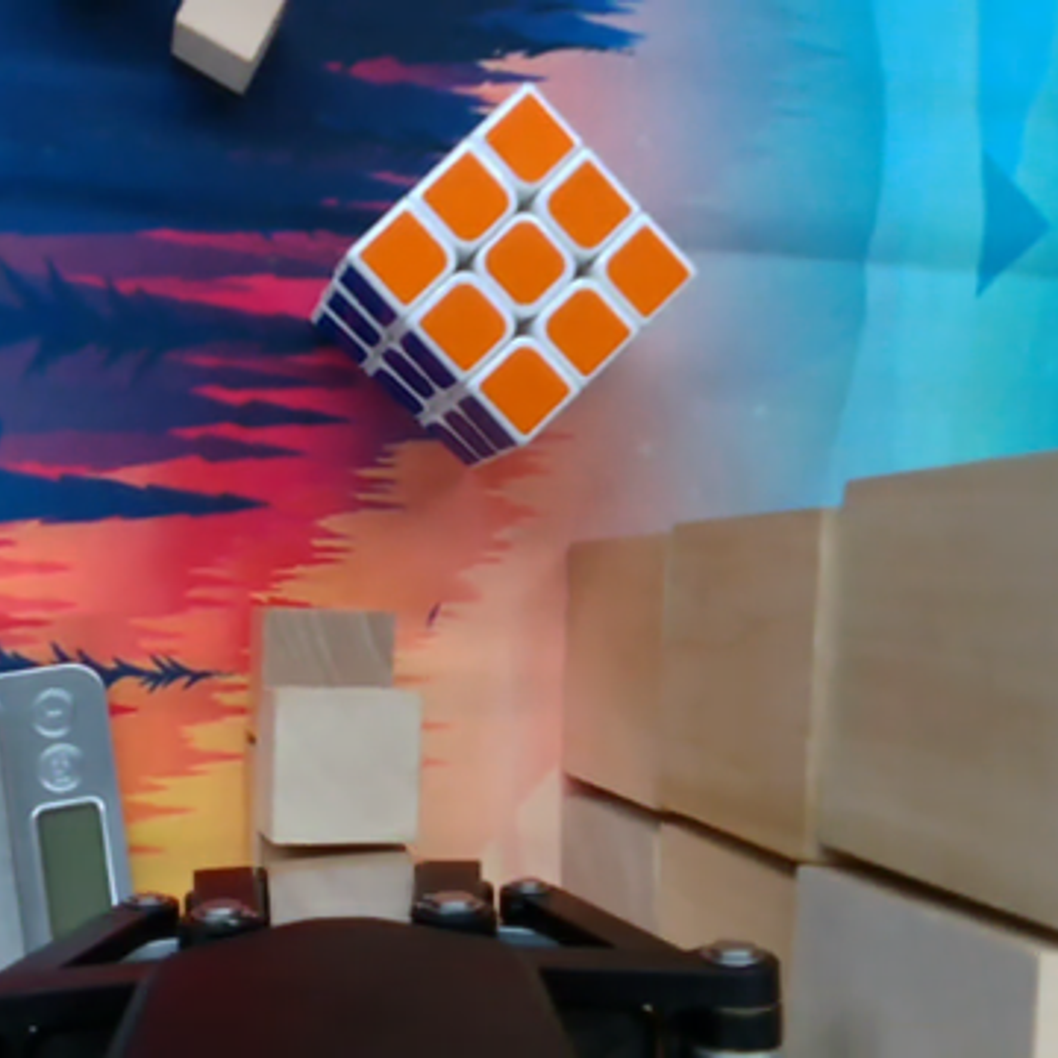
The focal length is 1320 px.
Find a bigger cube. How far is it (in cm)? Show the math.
Pixel: (515, 268)
Opposite edges: (391, 396), (609, 177)
Size in pixels = sqrt((609 - 391)**2 + (396 - 177)**2) = 309 px
True size ~ 7.1 cm
Distance from the camera = focal length * true size / size in pixels = 1320 * 7.1 / 309 = 30.3 cm
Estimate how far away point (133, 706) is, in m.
0.32
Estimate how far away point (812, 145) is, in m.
0.35
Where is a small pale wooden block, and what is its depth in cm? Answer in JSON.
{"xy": [1050, 733], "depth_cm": 16.7}
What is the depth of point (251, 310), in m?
0.33
